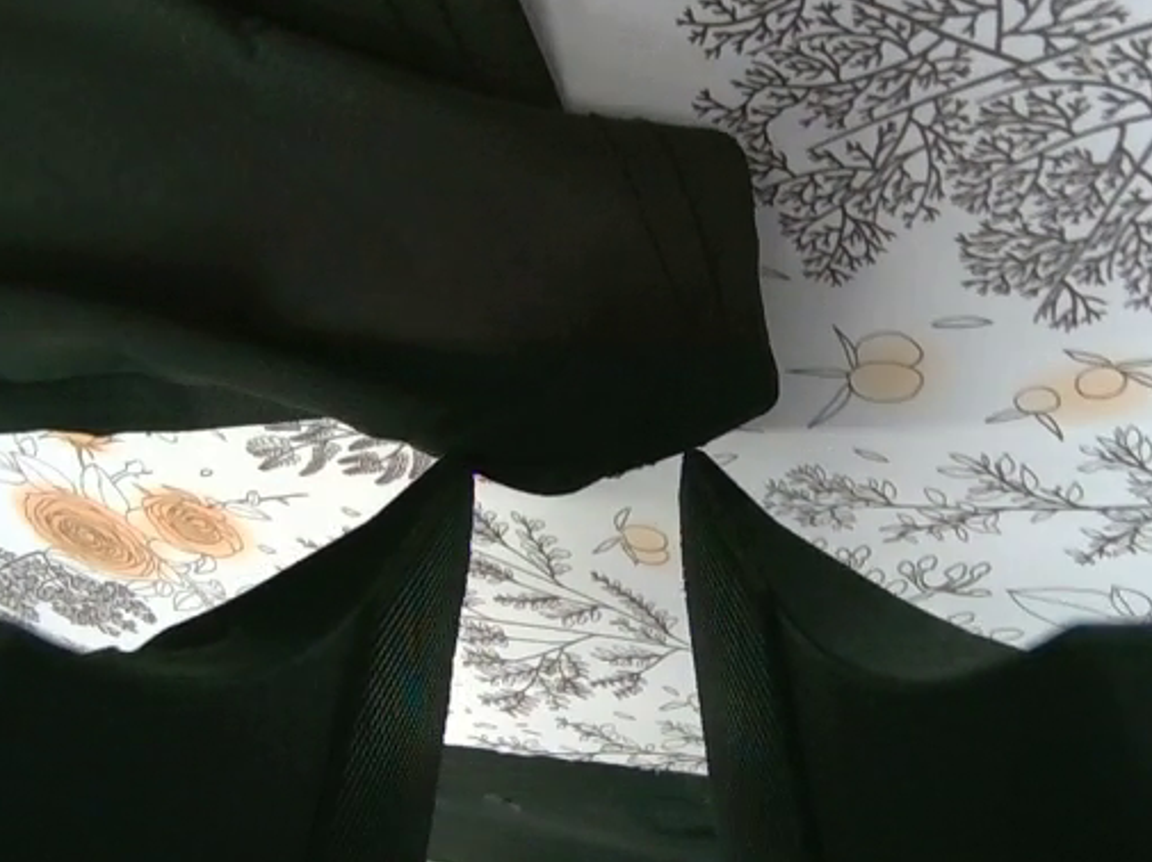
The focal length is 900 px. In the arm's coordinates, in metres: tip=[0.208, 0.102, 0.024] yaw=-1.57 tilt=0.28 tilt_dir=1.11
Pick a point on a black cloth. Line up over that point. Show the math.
Black cloth: pixel (220, 149)
Where the gripper would land: (579, 452)
Error right in the image: about -0.054 m
Error up in the image: about 0.048 m
Image right, in the arm's axes = (cos(yaw), sin(yaw)) = (cos(-1.57), sin(-1.57)) = (0.001, -1.000)
Image up, in the arm's axes = (-sin(yaw), cos(yaw)) = (1.000, 0.001)
Move = error right * image right + error up * image up = -0.054 * (0.001, -1.000) + 0.048 * (1.000, 0.001) = (0.048, 0.054) m
Goal = tip + move = (0.208, 0.102) + (0.048, 0.054) = (0.256, 0.156) m
Distance to move = sqrt(0.048^2 + 0.054^2) = 0.072 m
Already lined up (within 0.02 m)? 0.072 >= 0.02, so no
